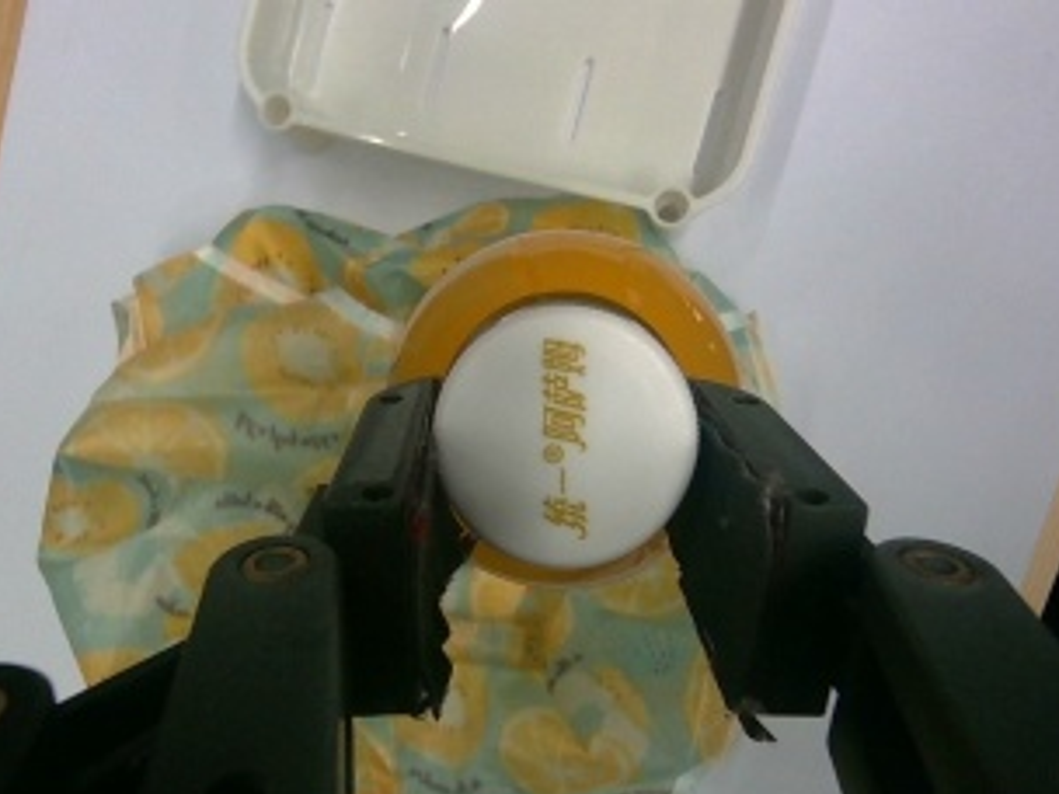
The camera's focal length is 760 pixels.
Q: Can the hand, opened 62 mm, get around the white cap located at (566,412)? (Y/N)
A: Y.
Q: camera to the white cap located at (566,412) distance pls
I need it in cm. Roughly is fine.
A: Along the camera's viewing axis, the white cap located at (566,412) is 9 cm out.
